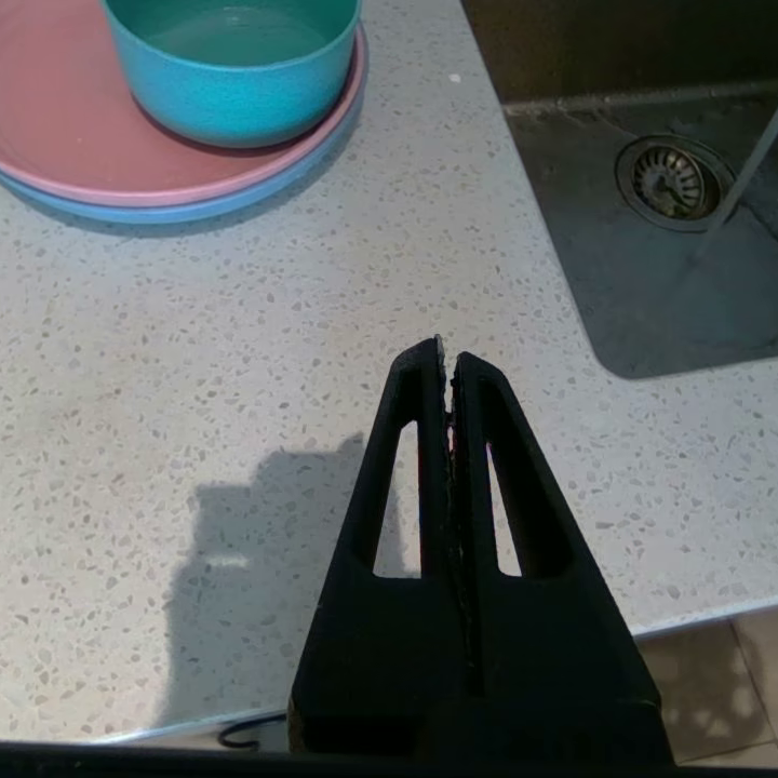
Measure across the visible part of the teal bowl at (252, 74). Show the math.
Physical size: about 9.6 cm
Endpoints: (124, 74), (347, 74)
Apparent size = 347 - 124 = 223 px
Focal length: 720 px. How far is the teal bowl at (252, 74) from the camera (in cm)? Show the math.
Distance from the camera = focal length * physical size / apparent size = 720 * 9.6 / 223 = 31.0 cm
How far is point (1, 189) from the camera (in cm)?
33.5
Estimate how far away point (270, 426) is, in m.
0.293
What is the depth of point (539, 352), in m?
0.319
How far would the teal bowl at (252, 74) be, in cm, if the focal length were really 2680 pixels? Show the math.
Distance from the camera = focal length * physical size / apparent size = 2680 * 9.6 / 223 = 115.4 cm
